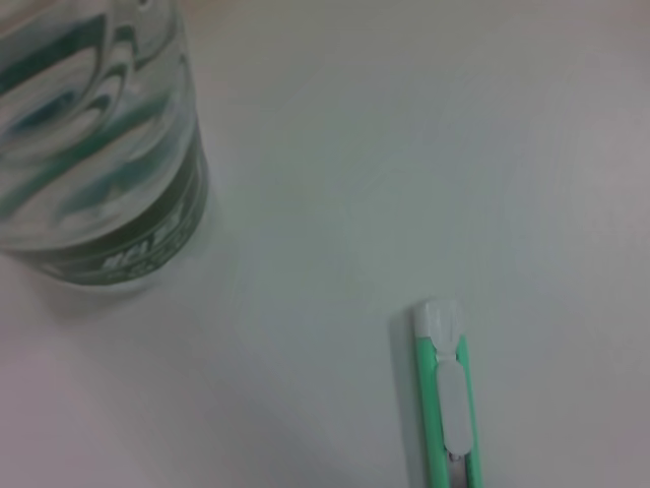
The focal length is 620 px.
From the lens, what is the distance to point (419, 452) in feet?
0.66

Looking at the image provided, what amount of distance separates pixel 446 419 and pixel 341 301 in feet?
0.17

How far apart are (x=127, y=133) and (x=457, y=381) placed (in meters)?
0.14

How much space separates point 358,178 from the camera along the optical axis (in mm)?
218

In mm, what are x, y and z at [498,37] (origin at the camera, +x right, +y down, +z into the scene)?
(68, -79, 235)

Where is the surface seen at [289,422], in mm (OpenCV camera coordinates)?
(-9, 57, 200)

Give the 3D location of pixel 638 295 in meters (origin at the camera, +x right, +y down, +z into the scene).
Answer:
(0.113, 0.017, 0.221)

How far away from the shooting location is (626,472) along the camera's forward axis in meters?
0.21

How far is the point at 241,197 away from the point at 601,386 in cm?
13.9

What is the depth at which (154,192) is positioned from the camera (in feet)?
0.42

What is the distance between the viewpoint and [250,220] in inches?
8.31

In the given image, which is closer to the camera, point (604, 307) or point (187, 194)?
point (187, 194)

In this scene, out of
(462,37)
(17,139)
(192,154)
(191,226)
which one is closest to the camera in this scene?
(17,139)

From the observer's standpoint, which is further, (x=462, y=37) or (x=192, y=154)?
(x=462, y=37)

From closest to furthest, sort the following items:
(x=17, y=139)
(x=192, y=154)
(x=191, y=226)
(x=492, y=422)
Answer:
(x=17, y=139), (x=192, y=154), (x=191, y=226), (x=492, y=422)

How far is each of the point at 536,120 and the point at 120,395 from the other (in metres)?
0.17

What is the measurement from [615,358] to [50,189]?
19.1cm

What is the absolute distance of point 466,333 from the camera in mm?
212

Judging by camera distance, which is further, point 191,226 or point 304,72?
point 304,72

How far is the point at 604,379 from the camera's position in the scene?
214mm

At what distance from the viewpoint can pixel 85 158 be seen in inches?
3.97

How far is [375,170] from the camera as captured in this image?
0.720 feet

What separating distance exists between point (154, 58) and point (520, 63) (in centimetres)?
17.2
